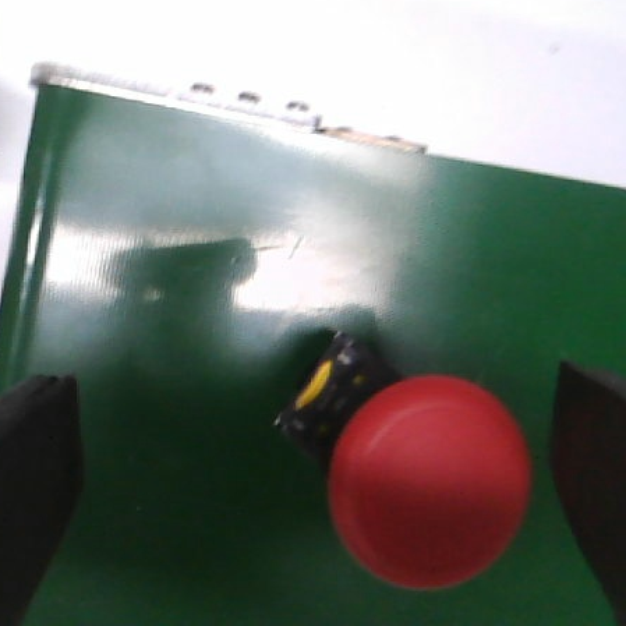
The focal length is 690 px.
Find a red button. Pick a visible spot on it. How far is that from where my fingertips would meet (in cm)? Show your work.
Where the fingertips would meet: at (313, 458), depth ≈ 11.6 cm
Red button: at (431, 473), depth ≈ 13.2 cm
Forward = object depth − fingertip depth = 13.2 − 11.6 = 1.6 cm
Right of the fingertips ≈ 2.2 cm
Down from the fingertips ≈ 0.7 cm
Straight-line distance = √(forward² + right² + down²) = √(1.6² + 2.2² + 0.7²) = 2.8 cm
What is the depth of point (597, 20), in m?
0.288
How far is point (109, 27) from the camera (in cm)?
25.5
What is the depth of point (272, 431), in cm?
19.6
